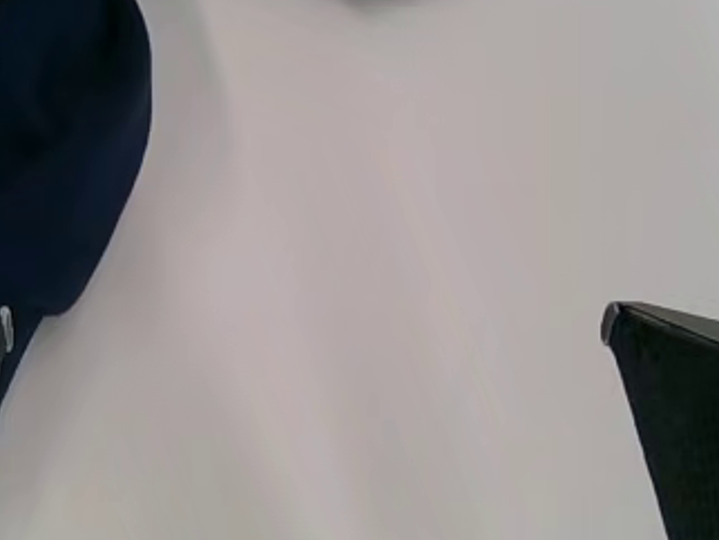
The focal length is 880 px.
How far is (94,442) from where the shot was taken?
18.9 centimetres

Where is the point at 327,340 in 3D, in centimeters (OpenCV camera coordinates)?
(-0.8, 1.7, 21.1)

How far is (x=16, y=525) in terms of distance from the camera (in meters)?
0.179

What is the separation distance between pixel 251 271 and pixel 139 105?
0.163 ft

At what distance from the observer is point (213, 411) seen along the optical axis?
0.199 m

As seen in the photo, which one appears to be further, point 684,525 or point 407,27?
point 407,27

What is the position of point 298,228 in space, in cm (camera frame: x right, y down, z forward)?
(-1.5, -1.0, 21.7)

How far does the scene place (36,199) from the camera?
0.168 m

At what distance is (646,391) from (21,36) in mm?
134

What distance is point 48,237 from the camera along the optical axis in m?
0.170

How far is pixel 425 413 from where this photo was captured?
21.1 cm

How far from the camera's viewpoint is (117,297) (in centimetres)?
20.0

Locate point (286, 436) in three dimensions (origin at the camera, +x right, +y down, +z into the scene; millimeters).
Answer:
(-17, 38, 202)

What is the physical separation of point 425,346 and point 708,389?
13.0 cm

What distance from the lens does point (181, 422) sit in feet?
0.643

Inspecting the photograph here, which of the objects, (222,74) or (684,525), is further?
(222,74)

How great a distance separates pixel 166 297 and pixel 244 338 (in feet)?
0.067

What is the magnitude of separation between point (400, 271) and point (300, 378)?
0.037m

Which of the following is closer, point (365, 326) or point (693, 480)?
point (693, 480)

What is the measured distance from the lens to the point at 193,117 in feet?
0.718

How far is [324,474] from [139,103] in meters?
0.092
